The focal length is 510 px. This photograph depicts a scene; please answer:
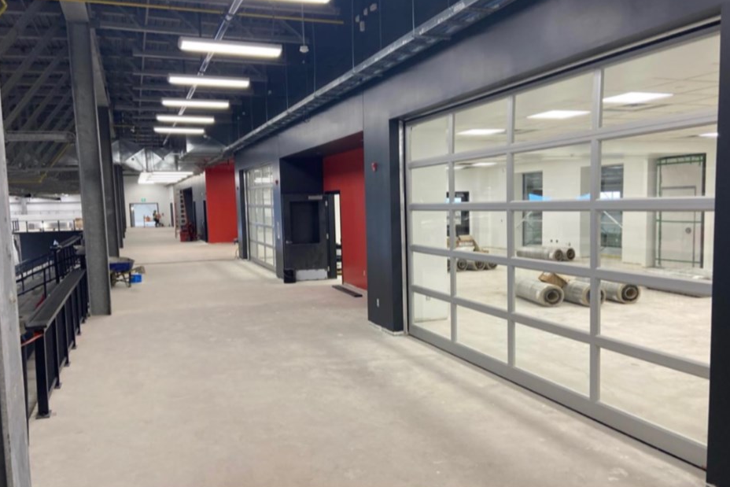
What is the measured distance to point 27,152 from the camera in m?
16.0

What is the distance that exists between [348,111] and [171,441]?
17.4ft

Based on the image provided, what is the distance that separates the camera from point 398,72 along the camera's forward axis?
6.20 meters

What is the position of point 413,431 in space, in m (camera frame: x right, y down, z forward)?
(0.37, 1.45, 3.96)

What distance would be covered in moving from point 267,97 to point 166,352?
24.4ft

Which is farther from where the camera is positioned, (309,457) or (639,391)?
(639,391)

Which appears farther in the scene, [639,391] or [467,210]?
[467,210]

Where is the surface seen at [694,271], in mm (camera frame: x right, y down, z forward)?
(2890, 241, 4464)

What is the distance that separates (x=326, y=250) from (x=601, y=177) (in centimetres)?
855

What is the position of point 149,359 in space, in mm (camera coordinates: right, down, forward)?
(-2516, 1352, 6008)

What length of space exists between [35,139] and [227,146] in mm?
7206

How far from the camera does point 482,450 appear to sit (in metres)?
3.63

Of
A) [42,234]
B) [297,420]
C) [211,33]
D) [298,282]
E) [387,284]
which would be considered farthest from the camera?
[42,234]

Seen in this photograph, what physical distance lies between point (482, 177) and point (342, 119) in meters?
2.50

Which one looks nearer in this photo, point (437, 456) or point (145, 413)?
point (437, 456)

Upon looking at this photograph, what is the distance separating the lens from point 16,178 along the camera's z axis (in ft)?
62.6

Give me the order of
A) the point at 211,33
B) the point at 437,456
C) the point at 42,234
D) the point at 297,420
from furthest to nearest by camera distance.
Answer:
the point at 42,234 → the point at 211,33 → the point at 297,420 → the point at 437,456

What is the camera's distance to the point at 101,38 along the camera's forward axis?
949 cm

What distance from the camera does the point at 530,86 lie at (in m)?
4.52

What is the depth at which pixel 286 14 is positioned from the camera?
8.36m

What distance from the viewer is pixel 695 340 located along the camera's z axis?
6251mm

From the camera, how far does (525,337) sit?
237 inches

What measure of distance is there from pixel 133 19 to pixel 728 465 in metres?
9.25
